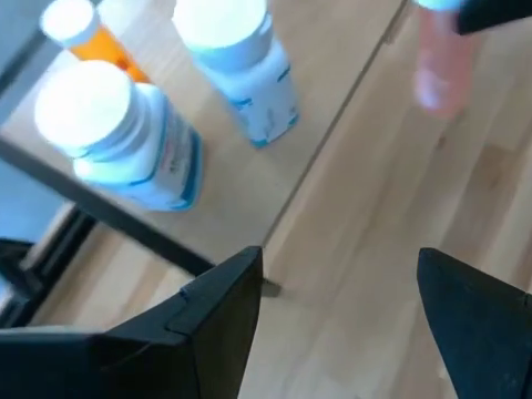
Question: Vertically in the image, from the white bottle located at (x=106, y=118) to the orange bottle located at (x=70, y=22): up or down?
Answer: up

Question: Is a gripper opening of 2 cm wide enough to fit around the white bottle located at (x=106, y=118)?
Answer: no

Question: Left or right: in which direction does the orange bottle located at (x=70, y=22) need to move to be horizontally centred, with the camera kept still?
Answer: right

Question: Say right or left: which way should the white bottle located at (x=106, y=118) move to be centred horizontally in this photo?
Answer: right

